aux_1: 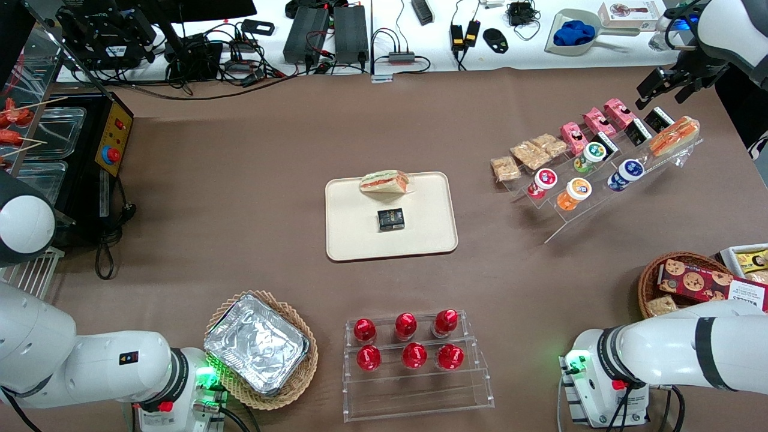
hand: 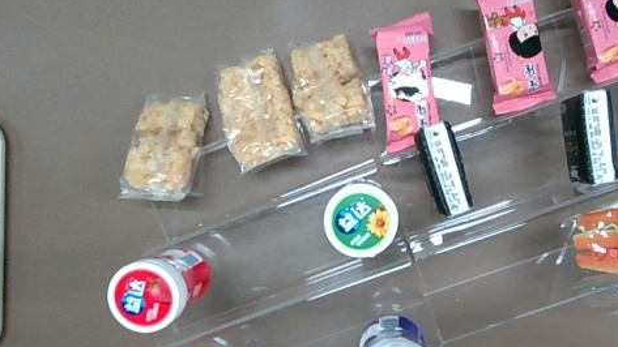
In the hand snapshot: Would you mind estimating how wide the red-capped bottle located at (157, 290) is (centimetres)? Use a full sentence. Width-wise, the red-capped bottle located at (157, 290) comes in at 5.1 centimeters.
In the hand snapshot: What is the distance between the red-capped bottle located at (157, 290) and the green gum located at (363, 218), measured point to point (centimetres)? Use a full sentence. The distance from the red-capped bottle located at (157, 290) to the green gum located at (363, 218) is 16.5 centimeters.
